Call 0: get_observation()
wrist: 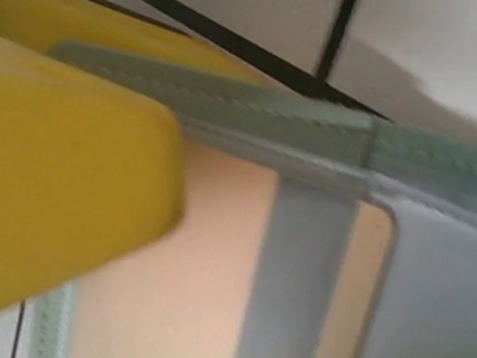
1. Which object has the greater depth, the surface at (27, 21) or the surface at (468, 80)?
The surface at (27, 21).
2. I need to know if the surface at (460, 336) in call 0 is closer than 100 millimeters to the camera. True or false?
True.
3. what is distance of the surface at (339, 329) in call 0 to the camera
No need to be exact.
Roughly 90 millimeters.
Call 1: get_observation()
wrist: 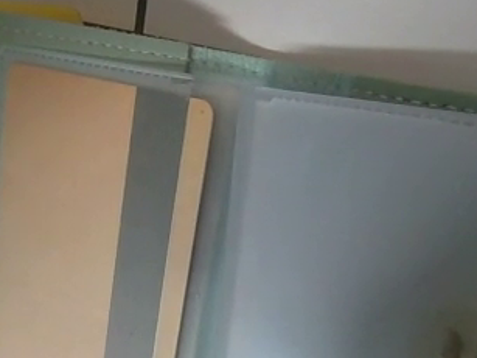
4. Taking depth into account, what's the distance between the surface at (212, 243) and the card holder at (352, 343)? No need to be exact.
Roughly 38 millimeters.
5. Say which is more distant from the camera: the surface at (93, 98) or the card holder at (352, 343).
The surface at (93, 98).
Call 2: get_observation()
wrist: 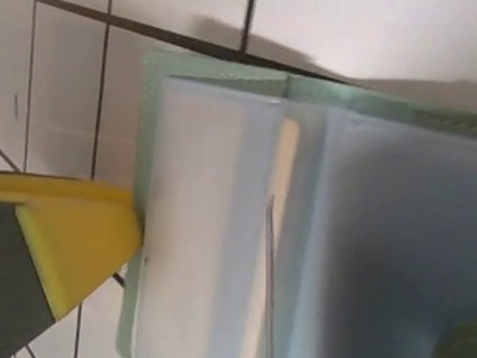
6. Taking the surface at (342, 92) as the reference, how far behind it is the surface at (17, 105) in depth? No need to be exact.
Roughly 230 millimeters.
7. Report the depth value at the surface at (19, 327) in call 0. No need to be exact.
Roughly 224 millimeters.
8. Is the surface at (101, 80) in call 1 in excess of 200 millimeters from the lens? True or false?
False.
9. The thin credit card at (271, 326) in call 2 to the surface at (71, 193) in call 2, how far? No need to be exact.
Roughly 103 millimeters.
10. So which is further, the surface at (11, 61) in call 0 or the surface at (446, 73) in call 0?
The surface at (446, 73) in call 0.
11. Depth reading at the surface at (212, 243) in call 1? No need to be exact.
Roughly 128 millimeters.
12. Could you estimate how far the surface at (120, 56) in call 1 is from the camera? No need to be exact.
Roughly 138 millimeters.
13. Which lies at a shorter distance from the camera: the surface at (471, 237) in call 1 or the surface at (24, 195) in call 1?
The surface at (471, 237) in call 1.
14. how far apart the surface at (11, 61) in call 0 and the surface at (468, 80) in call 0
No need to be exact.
Roughly 61 millimeters.
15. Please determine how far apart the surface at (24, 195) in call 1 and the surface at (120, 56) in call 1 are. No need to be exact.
Roughly 40 millimeters.
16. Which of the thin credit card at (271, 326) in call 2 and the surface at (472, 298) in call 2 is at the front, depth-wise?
The surface at (472, 298) in call 2.
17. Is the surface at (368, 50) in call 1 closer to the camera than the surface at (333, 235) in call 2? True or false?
True.
